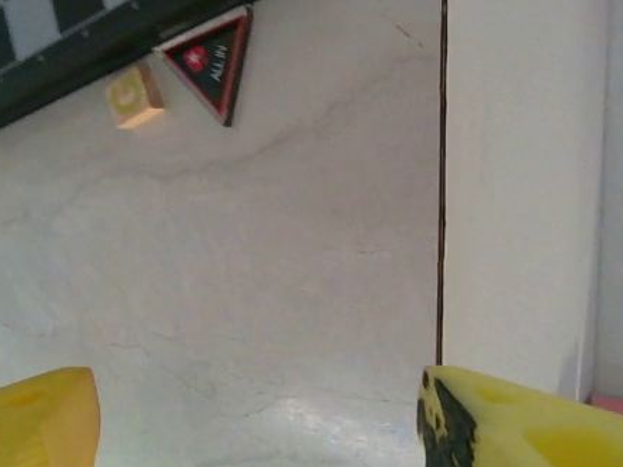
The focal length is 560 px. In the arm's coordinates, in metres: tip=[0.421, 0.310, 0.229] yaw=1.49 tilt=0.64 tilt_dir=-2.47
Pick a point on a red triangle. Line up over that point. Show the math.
Red triangle: at (205, 54)
Where the gripper would land: (447, 251)
Error right in the picture ≈ -0.133 m
Error up in the picture ≈ 0.110 m
Picture right, in the arm's axes = (cos(yaw), sin(yaw)) = (cos(1.49), sin(1.49)) = (0.081, 0.997)
Picture up, in the arm's axes = (-sin(yaw), cos(yaw)) = (-0.997, 0.081)
Move = error right · picture right + error up · picture up = -0.133 · (0.081, 0.997) + 0.110 · (-0.997, 0.081) = (-0.120, -0.124) m
New position = tip + move = (0.421, 0.310) + (-0.120, -0.124) = (0.301, 0.186) m
Distance to move = √((-0.120)² + (-0.124)²) = 0.173 m
Lined up before the move (within 0.02 m)? 0.173 ≥ 0.02, so no
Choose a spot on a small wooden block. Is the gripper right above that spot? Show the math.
Small wooden block: at (135, 100)
Where the gripper would land: (447, 251)
Error right in the picture ≈ -0.182 m
Error up in the picture ≈ 0.086 m
Picture right, in the arm's axes = (cos(yaw), sin(yaw)) = (cos(1.49), sin(1.49)) = (0.081, 0.997)
Picture up, in the arm's axes = (-sin(yaw), cos(yaw)) = (-0.997, 0.081)
Move = error right · picture right + error up · picture up = -0.182 · (0.081, 0.997) + 0.086 · (-0.997, 0.081) = (-0.100, -0.174) m
New position = tip + move = (0.421, 0.310) + (-0.100, -0.174) = (0.321, 0.136) m
Distance to move = √((-0.100)² + (-0.174)²) = 0.201 m
Lined up (within 0.02 m)? 0.201 ≥ 0.02, so no
